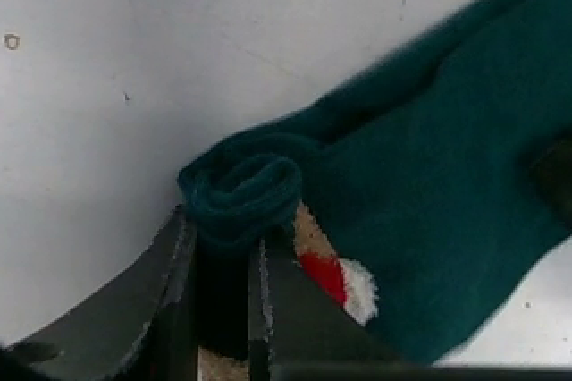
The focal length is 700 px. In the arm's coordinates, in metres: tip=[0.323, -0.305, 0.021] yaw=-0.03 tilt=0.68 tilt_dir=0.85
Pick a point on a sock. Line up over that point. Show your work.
Sock: at (476, 120)
Going straight down, the gripper lands at: (209, 204)
Offset right in the picture ≈ 0.069 m
Offset up in the picture ≈ 0.013 m
Picture right, in the arm's axes = (cos(yaw), sin(yaw)) = (cos(-0.03), sin(-0.03)) = (1.000, -0.030)
Picture up, in the arm's axes = (-sin(yaw), cos(yaw)) = (0.030, 1.000)
Move = offset right * picture right + offset up * picture up = 0.069 * (1.000, -0.030) + 0.013 * (0.030, 1.000) = (0.069, 0.011) m
Target = tip + move = (0.323, -0.305) + (0.069, 0.011) = (0.392, -0.294) m
Distance to move = sqrt(0.069^2 + 0.011^2) = 0.070 m
Lined up before the move (within 0.02 m)? 0.070 >= 0.02, so no
